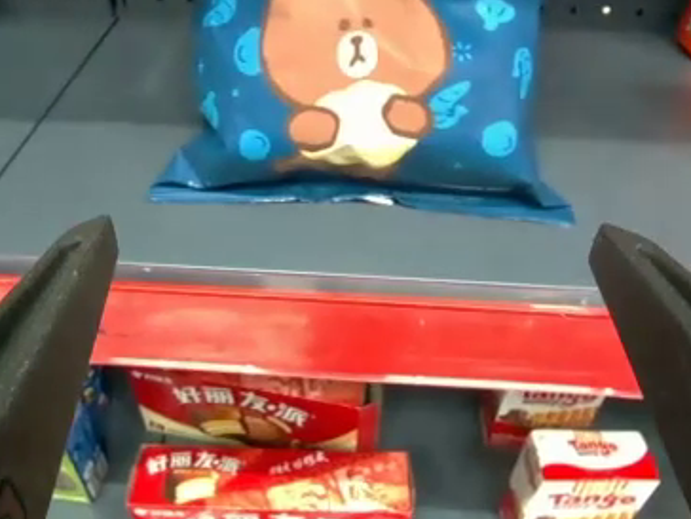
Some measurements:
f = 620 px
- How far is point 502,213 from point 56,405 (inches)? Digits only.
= 10
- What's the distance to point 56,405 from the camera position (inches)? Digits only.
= 4
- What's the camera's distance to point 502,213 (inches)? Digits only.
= 13
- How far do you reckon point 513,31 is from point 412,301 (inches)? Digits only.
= 6
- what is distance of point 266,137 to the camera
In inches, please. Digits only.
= 13
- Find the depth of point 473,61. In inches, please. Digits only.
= 12
